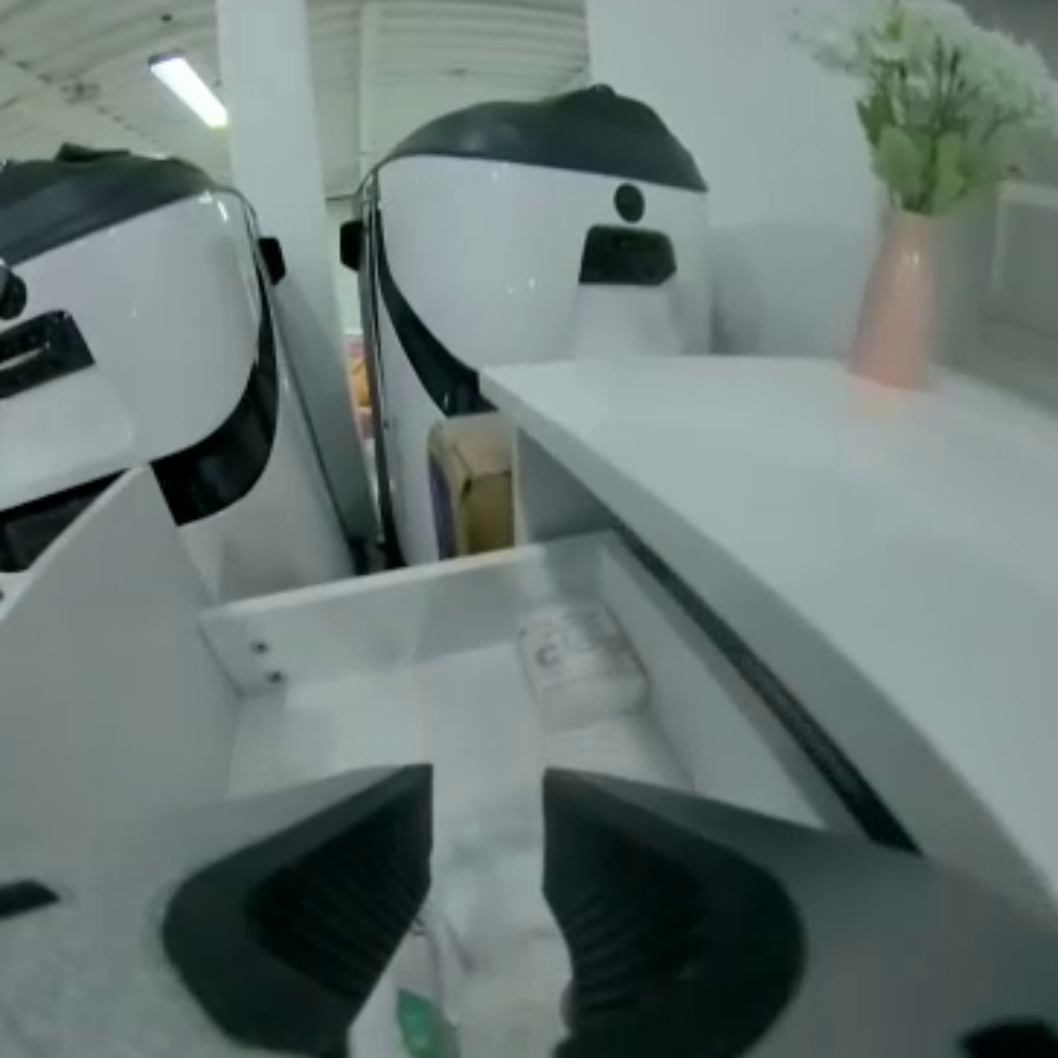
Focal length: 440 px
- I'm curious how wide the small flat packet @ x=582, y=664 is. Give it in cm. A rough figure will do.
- The span of the small flat packet @ x=582, y=664 from edge to edge is 7 cm.
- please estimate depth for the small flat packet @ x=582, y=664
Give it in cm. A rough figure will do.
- Along the camera's viewing axis, the small flat packet @ x=582, y=664 is 26 cm out.
